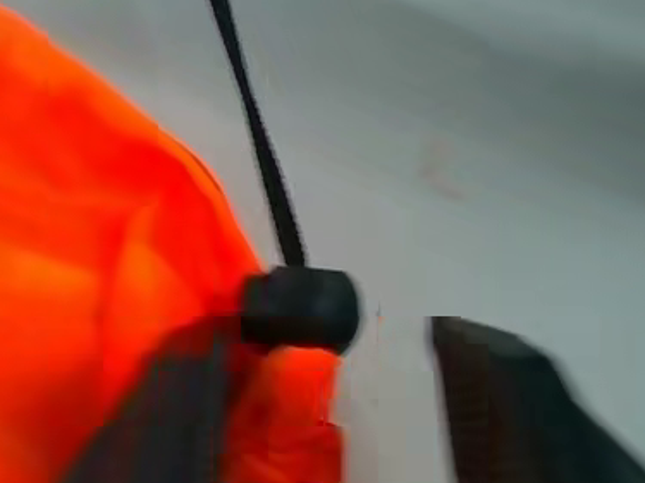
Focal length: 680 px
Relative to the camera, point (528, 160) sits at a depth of 19 centimeters.
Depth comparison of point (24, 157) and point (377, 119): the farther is point (377, 119).
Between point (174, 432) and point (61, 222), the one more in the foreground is point (174, 432).
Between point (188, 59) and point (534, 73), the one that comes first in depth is point (188, 59).
